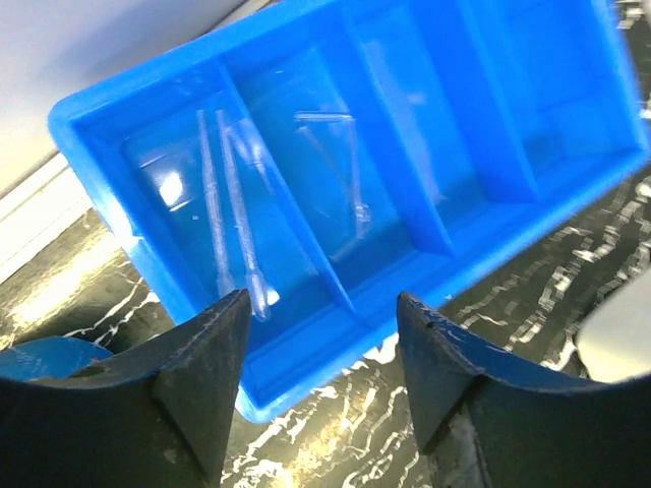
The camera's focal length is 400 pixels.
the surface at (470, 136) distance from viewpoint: 32.9 cm.
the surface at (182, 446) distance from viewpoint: 7.8 cm.
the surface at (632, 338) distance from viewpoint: 36.5 cm.
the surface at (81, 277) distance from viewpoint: 27.0 cm.
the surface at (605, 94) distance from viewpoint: 30.5 cm.
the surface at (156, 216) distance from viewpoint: 27.4 cm.
